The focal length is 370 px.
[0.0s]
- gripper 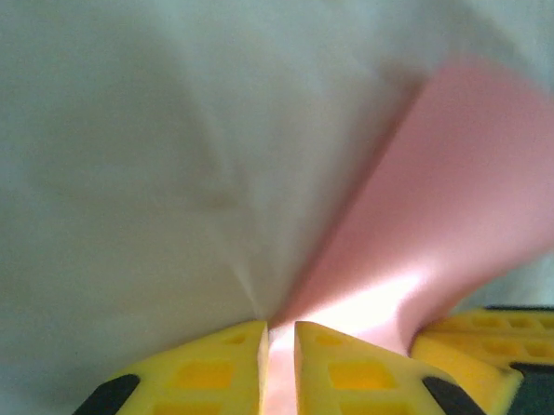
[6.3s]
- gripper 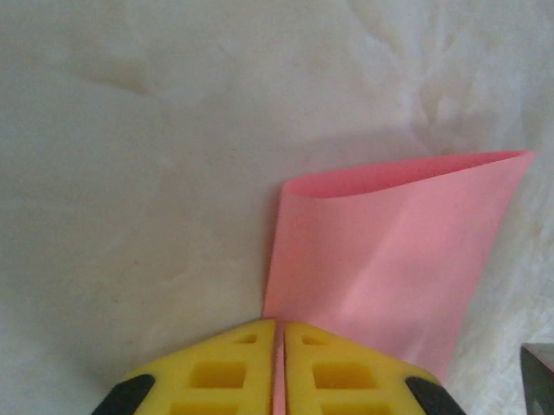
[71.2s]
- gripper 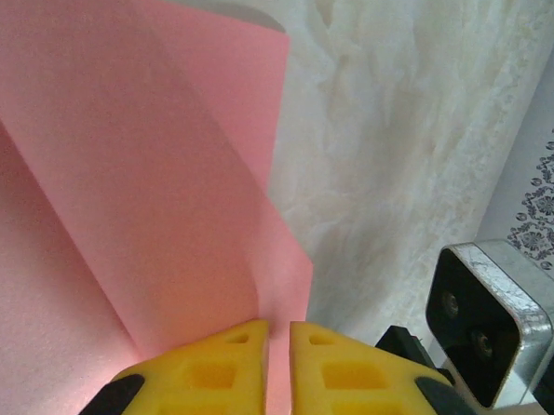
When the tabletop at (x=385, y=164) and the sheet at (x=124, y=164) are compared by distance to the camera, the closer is the sheet.
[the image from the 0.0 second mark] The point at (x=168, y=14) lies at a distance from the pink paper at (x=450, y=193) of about eleven centimetres.
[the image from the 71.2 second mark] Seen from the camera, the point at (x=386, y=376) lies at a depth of seven centimetres.
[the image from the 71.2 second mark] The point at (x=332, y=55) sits twelve centimetres from the camera.
